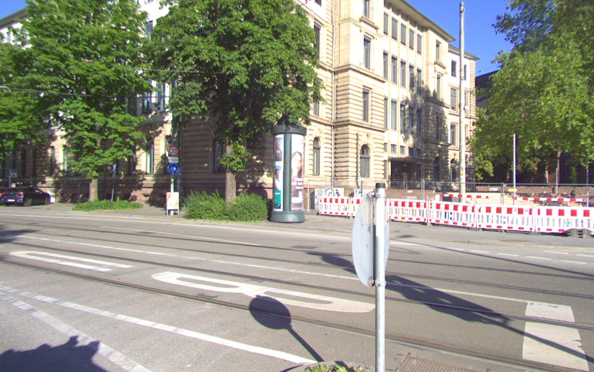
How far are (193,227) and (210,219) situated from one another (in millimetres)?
2677

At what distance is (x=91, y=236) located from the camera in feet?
42.5

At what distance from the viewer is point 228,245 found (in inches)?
430

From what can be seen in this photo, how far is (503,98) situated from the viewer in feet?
99.3

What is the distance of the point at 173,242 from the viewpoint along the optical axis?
11.4m

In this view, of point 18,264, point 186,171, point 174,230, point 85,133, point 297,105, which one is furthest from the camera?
point 186,171

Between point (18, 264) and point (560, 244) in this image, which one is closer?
point (18, 264)

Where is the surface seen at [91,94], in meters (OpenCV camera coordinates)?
(-13.37, -5.79, 26.39)

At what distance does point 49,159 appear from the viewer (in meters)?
40.5

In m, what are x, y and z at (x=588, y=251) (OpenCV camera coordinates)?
(8.05, 1.75, 10.79)

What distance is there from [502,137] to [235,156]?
65.3 feet

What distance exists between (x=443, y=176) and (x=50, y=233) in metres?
41.1

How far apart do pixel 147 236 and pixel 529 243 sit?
11.8 metres

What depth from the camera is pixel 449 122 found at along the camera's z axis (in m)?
50.4

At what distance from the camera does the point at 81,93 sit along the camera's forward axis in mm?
24251

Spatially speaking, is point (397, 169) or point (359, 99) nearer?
point (359, 99)

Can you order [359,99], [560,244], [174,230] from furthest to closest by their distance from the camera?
[359,99] → [174,230] → [560,244]

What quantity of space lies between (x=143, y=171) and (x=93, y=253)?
24.8 meters

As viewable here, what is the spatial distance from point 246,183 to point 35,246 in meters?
16.1

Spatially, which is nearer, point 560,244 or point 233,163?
point 560,244

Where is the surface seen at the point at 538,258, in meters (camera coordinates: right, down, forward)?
(5.47, 1.60, 8.90)

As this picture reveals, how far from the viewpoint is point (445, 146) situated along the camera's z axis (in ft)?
152

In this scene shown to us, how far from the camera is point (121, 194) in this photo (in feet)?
111
